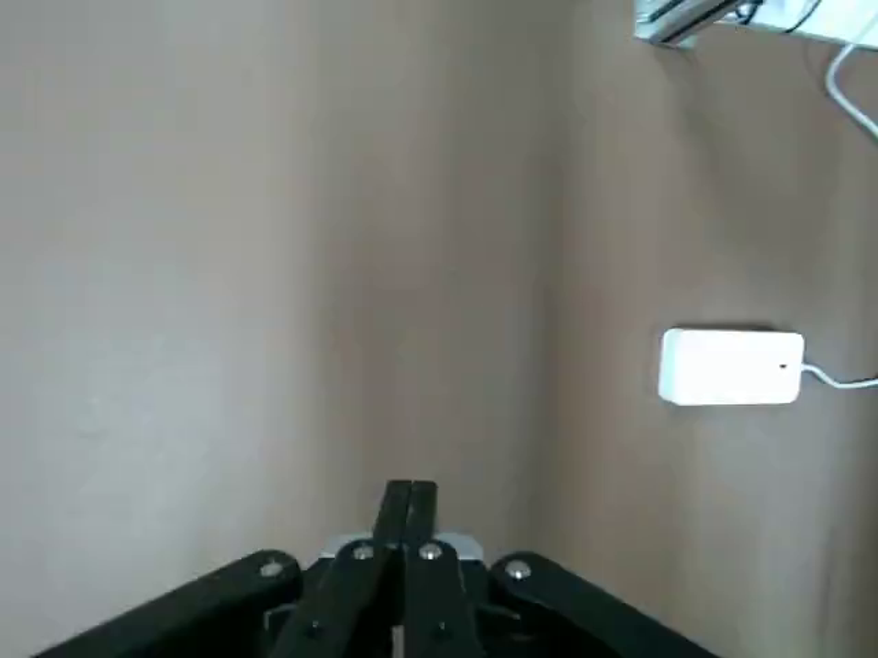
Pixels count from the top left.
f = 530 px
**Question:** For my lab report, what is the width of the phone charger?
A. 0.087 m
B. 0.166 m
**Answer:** A

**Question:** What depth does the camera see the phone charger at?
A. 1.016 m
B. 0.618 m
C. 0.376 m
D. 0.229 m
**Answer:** B

